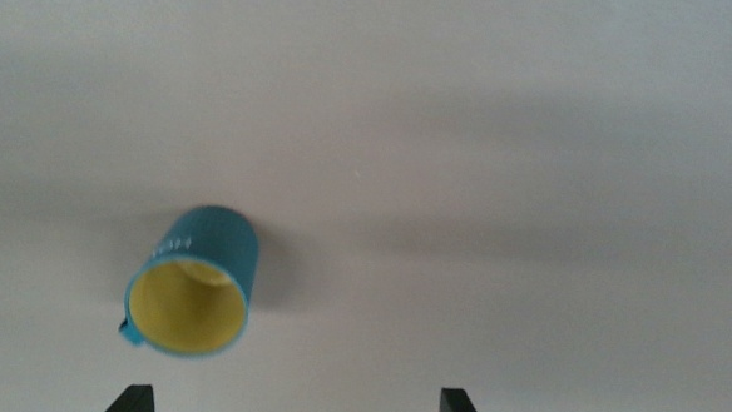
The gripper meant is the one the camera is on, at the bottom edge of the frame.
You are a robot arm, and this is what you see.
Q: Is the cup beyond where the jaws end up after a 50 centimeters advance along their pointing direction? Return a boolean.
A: false
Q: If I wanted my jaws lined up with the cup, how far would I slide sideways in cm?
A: It's 10.7 centimeters to the left.
